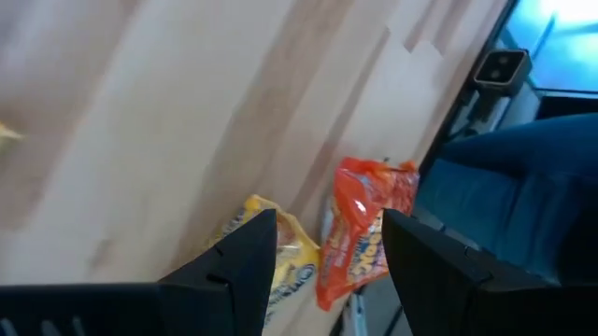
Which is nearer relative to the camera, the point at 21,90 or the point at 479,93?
the point at 21,90

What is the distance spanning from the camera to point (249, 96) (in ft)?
0.786

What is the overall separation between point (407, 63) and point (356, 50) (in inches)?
2.72

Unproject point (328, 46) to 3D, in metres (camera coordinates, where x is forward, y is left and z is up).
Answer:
(0.262, -0.023, 0.108)

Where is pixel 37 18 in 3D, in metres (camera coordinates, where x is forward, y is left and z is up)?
(0.168, 0.147, 0.086)

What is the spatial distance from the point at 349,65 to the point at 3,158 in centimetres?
25.8

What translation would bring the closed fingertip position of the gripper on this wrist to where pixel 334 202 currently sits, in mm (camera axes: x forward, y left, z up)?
(160, -20, -8)

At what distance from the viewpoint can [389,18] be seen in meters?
0.285

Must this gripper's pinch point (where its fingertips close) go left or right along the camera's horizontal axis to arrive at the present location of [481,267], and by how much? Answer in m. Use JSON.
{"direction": "right", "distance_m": 0.029}

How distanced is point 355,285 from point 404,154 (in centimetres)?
15.5

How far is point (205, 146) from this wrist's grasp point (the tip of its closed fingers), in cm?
15.5

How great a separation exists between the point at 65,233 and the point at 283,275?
16.0 cm

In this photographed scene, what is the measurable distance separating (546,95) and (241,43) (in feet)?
8.234

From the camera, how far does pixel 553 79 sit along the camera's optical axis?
208.5 centimetres

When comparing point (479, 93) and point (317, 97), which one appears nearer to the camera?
point (317, 97)

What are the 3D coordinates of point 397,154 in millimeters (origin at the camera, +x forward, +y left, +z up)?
(342, -109, 19)

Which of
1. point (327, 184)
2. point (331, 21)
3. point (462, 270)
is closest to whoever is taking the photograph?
point (462, 270)

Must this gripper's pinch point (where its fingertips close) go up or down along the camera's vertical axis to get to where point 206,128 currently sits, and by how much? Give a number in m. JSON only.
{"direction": "up", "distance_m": 0.052}

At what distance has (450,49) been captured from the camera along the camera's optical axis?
338mm

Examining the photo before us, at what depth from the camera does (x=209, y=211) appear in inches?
9.83

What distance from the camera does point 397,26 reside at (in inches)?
11.50

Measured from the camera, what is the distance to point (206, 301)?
0.049 m

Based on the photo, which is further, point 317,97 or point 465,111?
point 465,111

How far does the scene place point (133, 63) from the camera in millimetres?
195

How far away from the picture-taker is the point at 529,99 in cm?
205.8

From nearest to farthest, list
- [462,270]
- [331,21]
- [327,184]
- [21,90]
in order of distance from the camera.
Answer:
[462,270] → [21,90] → [331,21] → [327,184]

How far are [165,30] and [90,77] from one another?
56 millimetres
